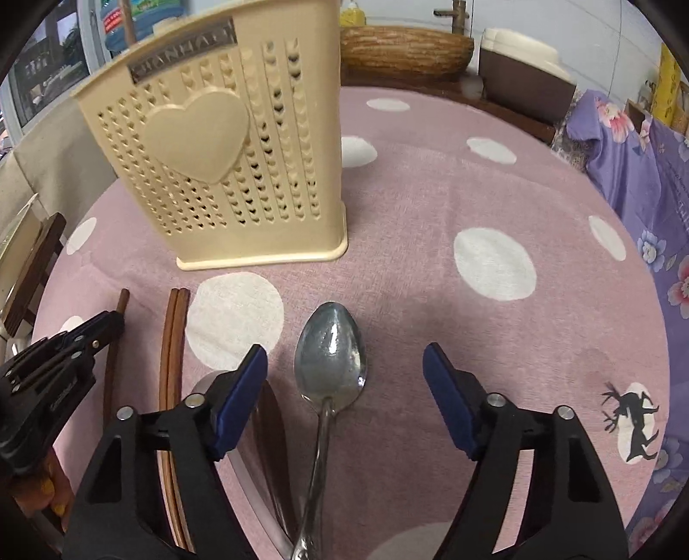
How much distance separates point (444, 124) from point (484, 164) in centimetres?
11.4

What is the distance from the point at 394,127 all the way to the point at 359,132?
0.049 metres

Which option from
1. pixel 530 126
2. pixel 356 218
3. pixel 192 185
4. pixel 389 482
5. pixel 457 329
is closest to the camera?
pixel 389 482

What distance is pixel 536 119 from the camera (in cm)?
38.2

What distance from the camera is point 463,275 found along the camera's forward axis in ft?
0.535

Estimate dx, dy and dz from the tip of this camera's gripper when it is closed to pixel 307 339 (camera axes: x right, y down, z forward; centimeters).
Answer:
(-2.0, -0.6, 0.1)

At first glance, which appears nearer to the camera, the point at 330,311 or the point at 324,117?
the point at 324,117

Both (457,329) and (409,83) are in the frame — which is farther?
(409,83)

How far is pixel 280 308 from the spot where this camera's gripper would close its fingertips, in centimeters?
5.1

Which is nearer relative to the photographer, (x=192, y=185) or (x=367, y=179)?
(x=192, y=185)

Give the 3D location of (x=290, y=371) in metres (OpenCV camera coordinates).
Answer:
(-0.029, 0.050, 0.132)

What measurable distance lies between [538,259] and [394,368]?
146 mm

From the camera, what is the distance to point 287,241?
16.2 centimetres

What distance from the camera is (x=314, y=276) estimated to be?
0.168 m

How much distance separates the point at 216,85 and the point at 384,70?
595mm

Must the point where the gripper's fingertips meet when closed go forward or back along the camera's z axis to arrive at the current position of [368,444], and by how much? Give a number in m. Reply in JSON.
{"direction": "back", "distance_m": 0.020}

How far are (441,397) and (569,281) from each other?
16.3cm

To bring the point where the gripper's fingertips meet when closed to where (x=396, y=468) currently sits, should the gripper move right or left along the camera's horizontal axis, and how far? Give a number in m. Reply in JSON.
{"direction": "right", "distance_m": 0.023}

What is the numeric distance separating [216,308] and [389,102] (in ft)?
1.336

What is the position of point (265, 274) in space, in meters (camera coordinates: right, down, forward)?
(-0.053, -0.003, 0.170)

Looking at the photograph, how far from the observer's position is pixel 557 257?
16.9cm

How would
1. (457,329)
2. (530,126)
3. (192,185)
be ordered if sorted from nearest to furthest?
(192,185) < (457,329) < (530,126)

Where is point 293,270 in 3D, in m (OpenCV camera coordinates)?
(-0.034, -0.005, 0.171)

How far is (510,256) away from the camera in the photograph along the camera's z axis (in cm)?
17.1

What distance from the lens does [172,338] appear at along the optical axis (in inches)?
5.45

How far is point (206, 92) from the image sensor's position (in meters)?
0.078

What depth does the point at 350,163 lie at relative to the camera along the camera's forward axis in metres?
0.245
